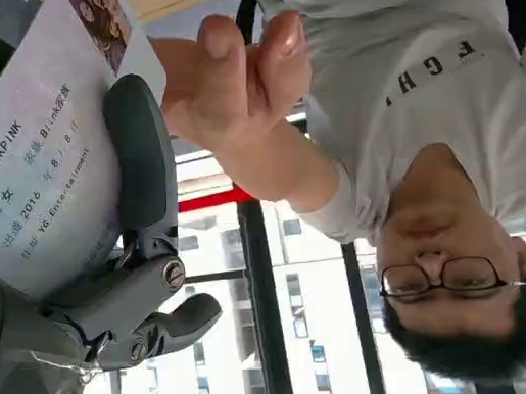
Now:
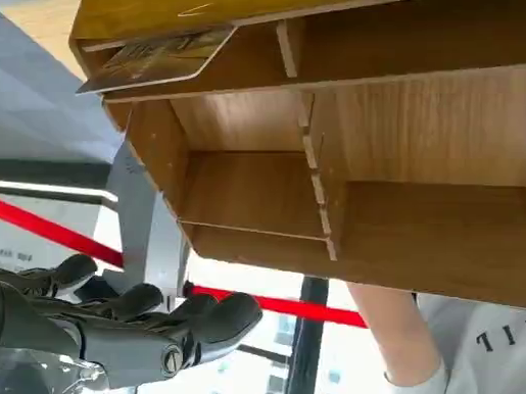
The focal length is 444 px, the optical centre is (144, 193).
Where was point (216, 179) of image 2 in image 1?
out of view
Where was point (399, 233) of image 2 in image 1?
out of view
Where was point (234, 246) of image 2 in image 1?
out of view
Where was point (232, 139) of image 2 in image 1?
out of view
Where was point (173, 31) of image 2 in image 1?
out of view
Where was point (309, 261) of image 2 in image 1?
out of view
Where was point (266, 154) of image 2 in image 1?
out of view
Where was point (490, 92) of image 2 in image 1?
out of view
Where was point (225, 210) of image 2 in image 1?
out of view
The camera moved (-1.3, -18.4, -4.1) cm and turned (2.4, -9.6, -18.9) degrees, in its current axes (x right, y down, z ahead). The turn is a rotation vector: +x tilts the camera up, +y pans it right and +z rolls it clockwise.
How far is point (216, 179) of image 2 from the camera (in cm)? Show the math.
In image 1: out of view, so can't triangulate
Estimated depth: about 28.8 cm
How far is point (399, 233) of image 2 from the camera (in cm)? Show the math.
In image 1: out of view, so can't triangulate
Estimated depth: about 24.2 cm
